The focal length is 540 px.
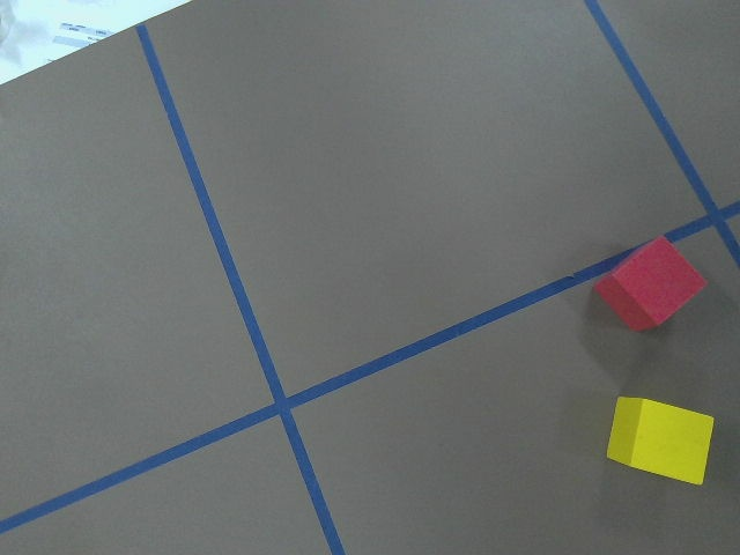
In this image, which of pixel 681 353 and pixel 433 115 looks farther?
pixel 433 115

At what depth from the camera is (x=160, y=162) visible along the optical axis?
50.3 centimetres

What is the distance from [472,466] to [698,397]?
0.191 metres

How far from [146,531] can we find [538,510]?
32.2 centimetres

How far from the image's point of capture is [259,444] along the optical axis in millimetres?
452

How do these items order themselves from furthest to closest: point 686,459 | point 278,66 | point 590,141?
1. point 278,66
2. point 590,141
3. point 686,459

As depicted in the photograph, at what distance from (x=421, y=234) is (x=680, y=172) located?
230 mm

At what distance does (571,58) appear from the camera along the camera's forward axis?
49.0 cm

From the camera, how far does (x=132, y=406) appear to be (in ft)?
1.527

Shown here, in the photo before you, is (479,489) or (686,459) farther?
(479,489)

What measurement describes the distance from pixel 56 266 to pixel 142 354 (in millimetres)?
120

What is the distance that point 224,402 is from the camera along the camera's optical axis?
18.11 inches

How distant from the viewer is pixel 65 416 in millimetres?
468

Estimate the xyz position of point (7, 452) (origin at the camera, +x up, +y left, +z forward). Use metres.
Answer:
(-0.151, 0.317, 0.466)

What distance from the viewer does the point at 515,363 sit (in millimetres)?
447

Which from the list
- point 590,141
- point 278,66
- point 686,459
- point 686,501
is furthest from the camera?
point 278,66

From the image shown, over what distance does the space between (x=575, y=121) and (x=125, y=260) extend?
1.393 feet

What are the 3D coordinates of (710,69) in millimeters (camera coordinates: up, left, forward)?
(188, -305, 478)

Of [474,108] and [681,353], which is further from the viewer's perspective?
[474,108]

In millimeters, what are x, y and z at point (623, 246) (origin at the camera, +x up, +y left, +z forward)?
(28, -216, 457)

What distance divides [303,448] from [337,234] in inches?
7.31

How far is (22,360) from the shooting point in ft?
1.575

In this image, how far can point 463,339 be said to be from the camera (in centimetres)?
45.4
